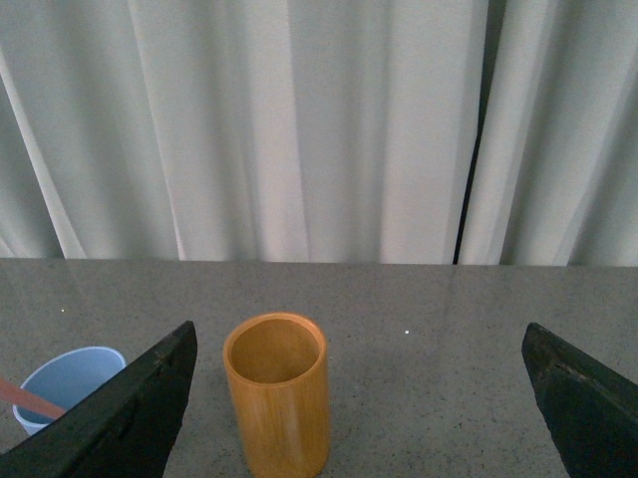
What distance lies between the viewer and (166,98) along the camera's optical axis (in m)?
0.514

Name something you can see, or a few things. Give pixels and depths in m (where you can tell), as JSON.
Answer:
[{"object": "blue cup", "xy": [68, 383], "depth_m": 0.334}, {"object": "chopstick", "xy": [25, 399]}, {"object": "holder", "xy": [277, 391], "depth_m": 0.272}]

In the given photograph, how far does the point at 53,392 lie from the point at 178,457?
0.395 feet

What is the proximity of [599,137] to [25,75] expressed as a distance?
0.753 metres

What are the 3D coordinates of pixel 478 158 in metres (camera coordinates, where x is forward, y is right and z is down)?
(0.563, 0.225, -0.122)

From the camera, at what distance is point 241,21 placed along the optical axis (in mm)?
480

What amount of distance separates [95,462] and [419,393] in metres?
0.397

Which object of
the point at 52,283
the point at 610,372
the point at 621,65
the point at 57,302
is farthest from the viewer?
the point at 52,283

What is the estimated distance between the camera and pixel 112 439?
67 mm

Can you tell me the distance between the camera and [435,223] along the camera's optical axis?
59.9cm

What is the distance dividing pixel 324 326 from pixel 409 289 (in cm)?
14.6

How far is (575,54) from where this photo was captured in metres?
0.498

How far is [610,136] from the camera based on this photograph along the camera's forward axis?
52.6 cm

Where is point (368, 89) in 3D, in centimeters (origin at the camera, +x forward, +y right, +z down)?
(52.0, 6.4, -20.4)

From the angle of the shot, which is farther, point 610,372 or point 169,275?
point 169,275

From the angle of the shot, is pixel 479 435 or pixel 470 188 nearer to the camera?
pixel 479 435

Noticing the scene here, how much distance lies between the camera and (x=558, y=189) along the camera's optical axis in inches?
22.57

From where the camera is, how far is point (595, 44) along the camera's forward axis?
0.481m
